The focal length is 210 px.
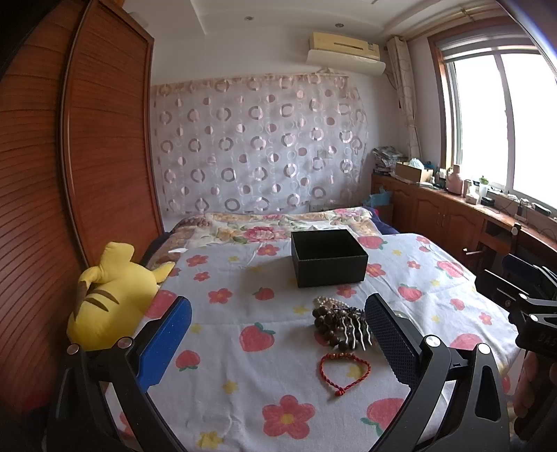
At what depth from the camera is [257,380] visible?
8.20 inches

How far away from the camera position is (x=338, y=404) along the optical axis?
0.170m

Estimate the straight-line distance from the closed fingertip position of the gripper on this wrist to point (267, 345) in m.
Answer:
0.169

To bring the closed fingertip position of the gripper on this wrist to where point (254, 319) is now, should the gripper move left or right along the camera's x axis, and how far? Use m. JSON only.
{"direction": "left", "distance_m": 0.035}

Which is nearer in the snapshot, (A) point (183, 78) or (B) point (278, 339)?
(B) point (278, 339)

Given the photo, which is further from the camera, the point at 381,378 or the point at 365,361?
the point at 365,361

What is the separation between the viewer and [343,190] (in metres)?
2.262

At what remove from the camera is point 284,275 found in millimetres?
414

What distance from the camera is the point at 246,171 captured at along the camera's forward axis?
210.7 centimetres

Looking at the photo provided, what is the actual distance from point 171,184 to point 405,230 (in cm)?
240.1

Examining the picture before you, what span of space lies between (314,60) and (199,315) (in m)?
2.381

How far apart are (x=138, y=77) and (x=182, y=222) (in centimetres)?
105.7

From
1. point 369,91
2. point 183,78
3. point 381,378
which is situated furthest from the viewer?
point 369,91

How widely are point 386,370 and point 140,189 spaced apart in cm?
130.7

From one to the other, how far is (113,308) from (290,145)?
205.4 cm

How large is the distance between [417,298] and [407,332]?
318 millimetres

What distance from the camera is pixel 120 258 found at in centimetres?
52.9

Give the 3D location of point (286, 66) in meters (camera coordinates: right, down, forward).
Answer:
(0.089, -1.773, 1.704)

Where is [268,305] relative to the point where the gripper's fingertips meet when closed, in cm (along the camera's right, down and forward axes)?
(-1.5, 7.6, 20.3)

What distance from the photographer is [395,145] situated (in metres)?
2.121

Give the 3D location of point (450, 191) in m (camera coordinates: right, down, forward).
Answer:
(1.462, -0.385, 1.354)

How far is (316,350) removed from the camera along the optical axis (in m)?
0.246

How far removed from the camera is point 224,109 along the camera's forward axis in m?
1.826

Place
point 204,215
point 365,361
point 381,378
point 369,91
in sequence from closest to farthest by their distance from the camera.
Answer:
point 381,378
point 365,361
point 204,215
point 369,91

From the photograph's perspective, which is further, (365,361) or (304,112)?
(304,112)

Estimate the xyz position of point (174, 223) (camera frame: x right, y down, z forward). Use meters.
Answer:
(-1.159, -0.146, 2.210)

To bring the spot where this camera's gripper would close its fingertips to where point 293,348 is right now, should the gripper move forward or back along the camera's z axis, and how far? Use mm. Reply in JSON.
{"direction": "forward", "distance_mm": 121}
